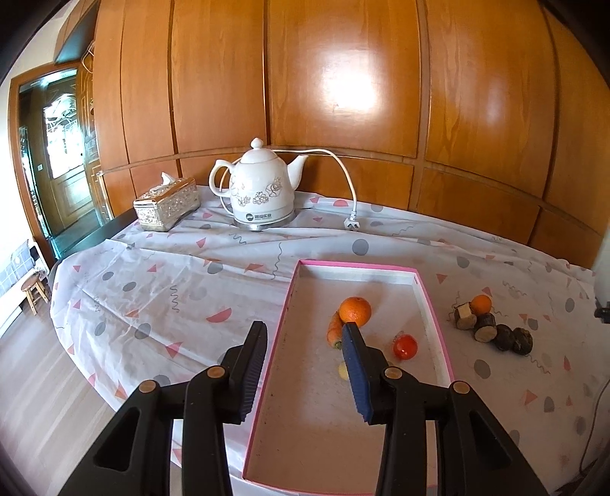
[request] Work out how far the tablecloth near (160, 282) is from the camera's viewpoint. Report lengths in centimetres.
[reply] I'd say 37.0 centimeters.
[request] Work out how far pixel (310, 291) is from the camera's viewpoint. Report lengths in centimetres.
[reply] About 34.0 centimeters.
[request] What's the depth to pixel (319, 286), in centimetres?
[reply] Its depth is about 34.9 centimeters.
